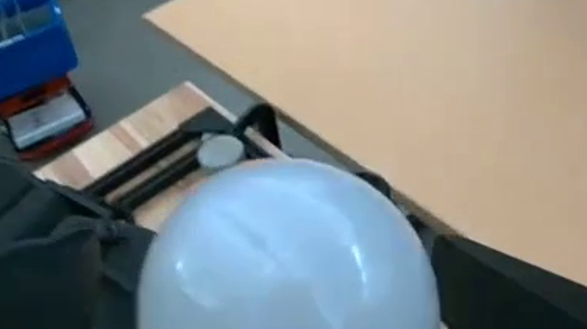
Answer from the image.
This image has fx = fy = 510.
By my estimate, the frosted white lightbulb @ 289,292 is 0.088m from the camera.
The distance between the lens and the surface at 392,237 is 0.098m.
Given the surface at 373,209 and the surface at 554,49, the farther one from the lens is the surface at 554,49.
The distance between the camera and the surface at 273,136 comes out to 0.731m.
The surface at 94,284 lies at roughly 0.096m from the camera.
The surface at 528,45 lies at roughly 0.774m from the camera.
